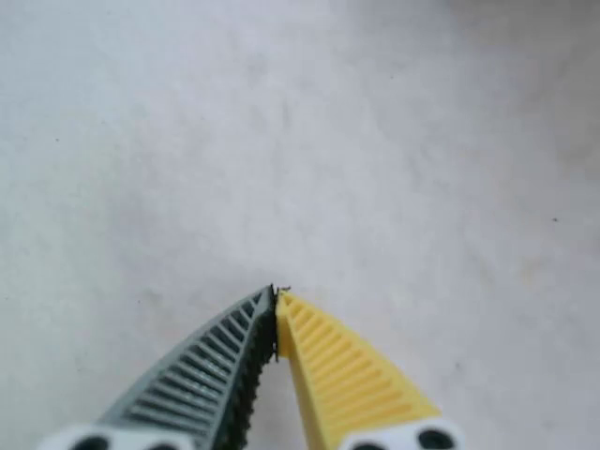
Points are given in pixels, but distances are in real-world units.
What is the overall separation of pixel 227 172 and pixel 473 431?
127mm

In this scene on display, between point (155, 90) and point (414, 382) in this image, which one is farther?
point (155, 90)

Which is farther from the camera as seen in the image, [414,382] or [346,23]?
[346,23]

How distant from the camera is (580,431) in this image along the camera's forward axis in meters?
0.12

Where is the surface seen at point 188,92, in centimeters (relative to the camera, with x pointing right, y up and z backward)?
(-5.1, 6.1, -19.3)

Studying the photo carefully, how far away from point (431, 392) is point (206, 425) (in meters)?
0.08

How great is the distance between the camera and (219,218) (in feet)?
0.56

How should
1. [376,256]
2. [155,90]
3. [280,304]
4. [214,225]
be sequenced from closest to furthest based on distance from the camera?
[280,304] < [376,256] < [214,225] < [155,90]

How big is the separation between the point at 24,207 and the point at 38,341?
0.07 meters

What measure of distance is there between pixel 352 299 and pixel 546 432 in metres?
0.07

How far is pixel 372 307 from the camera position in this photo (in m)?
0.14

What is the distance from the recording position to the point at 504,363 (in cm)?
12.9

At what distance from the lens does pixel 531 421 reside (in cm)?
12.3

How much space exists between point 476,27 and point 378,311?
0.360 feet

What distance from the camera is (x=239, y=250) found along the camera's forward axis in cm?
16.6

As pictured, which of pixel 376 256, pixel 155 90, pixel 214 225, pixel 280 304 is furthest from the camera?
pixel 155 90

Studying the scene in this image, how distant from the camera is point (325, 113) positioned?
0.17 m

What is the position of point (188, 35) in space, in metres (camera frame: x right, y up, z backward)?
(-0.053, 0.090, -0.201)

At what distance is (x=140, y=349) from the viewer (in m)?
0.17

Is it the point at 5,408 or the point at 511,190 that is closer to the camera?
the point at 511,190

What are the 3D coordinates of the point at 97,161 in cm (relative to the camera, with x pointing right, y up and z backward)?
(-9.6, 3.0, -20.1)

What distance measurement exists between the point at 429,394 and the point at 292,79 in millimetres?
129

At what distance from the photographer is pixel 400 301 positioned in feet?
0.47
